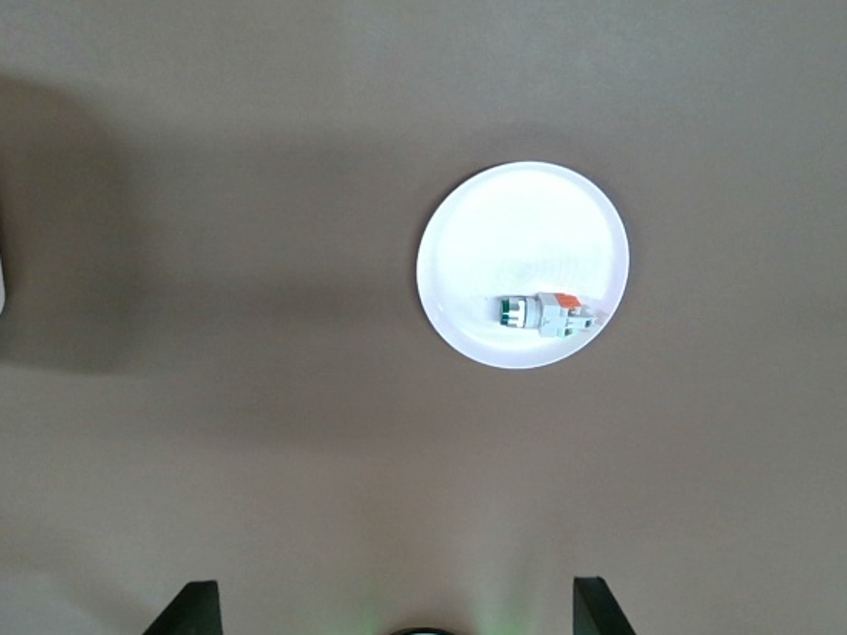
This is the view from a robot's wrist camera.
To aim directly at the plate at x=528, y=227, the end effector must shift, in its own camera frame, up.
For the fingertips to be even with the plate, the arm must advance 36.8 centimeters.
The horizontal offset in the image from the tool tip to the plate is 9.3 centimeters to the right.
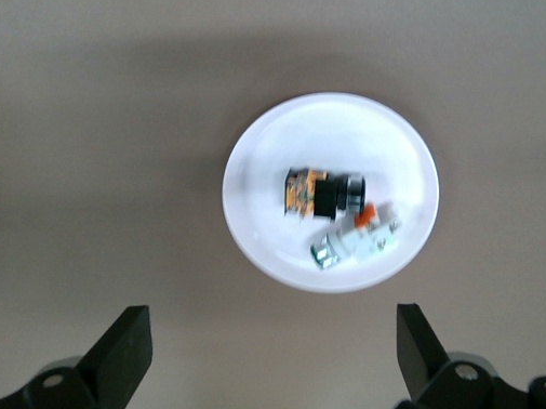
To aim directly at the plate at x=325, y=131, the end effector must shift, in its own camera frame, up.
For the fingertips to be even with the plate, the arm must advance 19.5 centimeters.
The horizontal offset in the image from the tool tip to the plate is 3.4 centimeters to the right.
